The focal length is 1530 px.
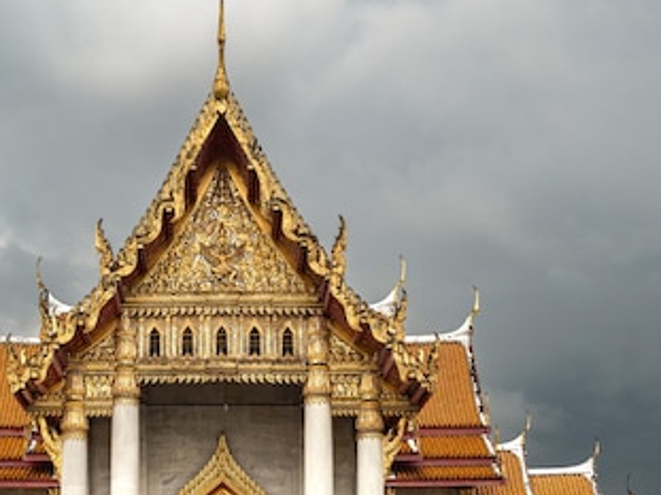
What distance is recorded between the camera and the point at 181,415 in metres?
27.6

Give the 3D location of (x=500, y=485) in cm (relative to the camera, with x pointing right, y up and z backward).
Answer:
(341, -478, -3078)

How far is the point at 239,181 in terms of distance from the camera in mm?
26240

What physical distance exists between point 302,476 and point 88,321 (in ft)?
16.7

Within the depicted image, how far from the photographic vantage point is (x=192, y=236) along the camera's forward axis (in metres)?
25.9

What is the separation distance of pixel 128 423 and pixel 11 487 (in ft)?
17.1

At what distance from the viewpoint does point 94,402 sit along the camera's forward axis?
25228 mm

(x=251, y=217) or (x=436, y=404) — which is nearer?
(x=251, y=217)

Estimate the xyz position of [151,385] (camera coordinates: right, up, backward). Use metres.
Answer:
(-3.09, -2.39, -26.32)

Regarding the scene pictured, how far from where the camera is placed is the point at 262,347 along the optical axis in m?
25.5

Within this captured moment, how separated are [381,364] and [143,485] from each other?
5.11m

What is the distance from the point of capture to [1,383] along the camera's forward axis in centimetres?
3164

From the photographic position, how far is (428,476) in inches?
1159

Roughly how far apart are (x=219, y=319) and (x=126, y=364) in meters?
1.75

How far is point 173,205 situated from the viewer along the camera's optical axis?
25.2 meters

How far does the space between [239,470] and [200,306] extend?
135 inches

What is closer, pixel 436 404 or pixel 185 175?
pixel 185 175

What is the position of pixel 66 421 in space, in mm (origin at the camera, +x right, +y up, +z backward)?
(-4369, -2888, -25040)

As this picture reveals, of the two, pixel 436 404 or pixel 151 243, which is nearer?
pixel 151 243

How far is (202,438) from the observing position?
27463 mm

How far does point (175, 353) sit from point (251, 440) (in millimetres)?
3019
